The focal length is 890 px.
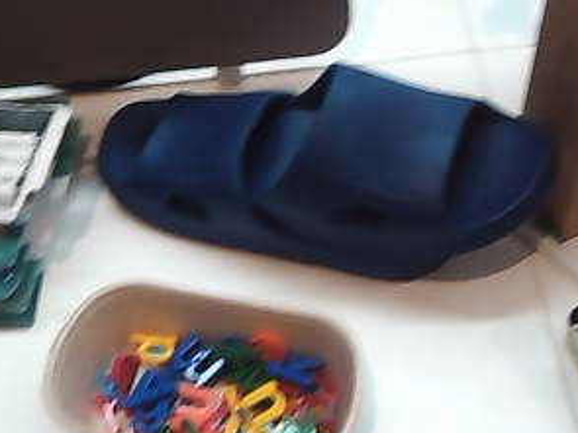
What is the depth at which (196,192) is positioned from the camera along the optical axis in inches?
24.16

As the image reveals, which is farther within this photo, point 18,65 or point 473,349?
point 18,65

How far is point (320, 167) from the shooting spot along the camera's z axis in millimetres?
557

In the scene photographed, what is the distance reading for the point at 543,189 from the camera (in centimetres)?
56.0

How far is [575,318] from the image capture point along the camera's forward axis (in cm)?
57.9

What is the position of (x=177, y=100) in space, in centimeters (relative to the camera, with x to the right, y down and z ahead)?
(-8.4, -8.7, 67.5)

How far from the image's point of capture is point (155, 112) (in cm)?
68.8

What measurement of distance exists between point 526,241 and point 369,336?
0.434ft

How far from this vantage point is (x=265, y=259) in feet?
2.071

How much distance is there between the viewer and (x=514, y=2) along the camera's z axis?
79.6 cm

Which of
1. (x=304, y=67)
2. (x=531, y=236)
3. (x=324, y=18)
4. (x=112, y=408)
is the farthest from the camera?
(x=304, y=67)

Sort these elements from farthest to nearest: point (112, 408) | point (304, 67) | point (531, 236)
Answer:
point (304, 67) → point (531, 236) → point (112, 408)

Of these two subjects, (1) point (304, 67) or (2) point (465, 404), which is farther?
(1) point (304, 67)

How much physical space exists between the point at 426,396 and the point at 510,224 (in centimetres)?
11.8

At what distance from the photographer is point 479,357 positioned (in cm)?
56.7

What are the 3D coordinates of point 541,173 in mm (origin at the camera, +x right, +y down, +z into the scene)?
(154, -25, 560)

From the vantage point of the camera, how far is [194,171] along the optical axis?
616 mm

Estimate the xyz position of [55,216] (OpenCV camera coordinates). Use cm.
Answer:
(-17.4, 0.0, 65.9)

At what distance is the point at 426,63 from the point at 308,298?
0.828 ft

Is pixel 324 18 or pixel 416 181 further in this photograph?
pixel 324 18

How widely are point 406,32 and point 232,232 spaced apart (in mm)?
274

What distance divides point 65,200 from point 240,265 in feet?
0.512

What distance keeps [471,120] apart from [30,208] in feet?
0.980
